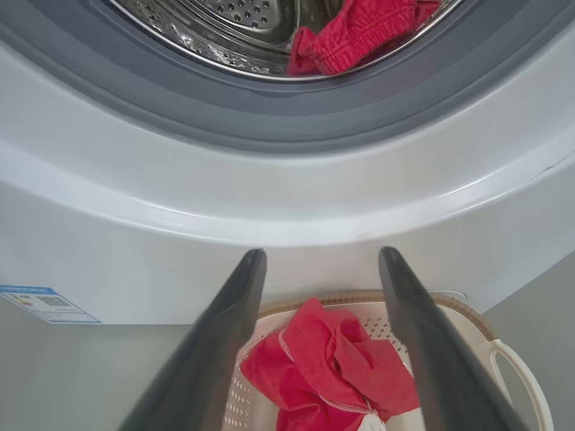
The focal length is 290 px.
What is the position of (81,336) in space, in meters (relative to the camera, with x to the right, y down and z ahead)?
(-0.263, 0.156, 0.391)

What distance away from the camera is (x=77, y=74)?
20.5cm

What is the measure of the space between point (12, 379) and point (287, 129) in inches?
17.32

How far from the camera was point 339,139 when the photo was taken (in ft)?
0.723

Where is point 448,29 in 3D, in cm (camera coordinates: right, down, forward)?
(11.3, -13.1, 19.6)

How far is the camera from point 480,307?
35.9 centimetres

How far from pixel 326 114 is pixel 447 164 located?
0.327 feet

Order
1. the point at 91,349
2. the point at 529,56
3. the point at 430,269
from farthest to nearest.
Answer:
the point at 91,349, the point at 430,269, the point at 529,56

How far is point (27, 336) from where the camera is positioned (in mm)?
387

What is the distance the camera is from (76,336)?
1.281 feet

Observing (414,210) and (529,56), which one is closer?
(529,56)

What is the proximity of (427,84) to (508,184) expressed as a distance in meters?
0.102

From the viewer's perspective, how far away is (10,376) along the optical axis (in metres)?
0.359

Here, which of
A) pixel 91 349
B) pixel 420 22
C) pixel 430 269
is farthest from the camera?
pixel 91 349

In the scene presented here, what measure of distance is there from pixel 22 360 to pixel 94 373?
0.091 meters

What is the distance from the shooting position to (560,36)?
139mm

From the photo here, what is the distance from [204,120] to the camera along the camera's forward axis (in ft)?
0.739

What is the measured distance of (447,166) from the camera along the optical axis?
0.703 ft

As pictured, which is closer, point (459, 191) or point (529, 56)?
point (529, 56)

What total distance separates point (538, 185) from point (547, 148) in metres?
0.026

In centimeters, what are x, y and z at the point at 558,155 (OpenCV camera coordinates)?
(19.0, -4.3, 18.3)

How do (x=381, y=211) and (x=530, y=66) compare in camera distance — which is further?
(x=381, y=211)
